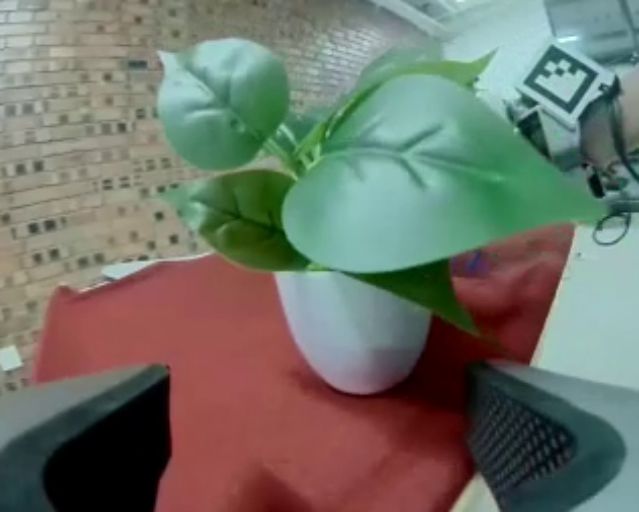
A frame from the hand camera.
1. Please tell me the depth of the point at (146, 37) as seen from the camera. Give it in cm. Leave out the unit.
129.0
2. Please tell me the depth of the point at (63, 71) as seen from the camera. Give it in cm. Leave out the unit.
105.8
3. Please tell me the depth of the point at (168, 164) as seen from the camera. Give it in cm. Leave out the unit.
149.7
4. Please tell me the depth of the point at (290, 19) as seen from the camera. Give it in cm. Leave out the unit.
192.0
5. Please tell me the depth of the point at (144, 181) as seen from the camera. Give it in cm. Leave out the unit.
142.2
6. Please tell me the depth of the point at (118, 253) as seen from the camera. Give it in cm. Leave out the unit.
137.7
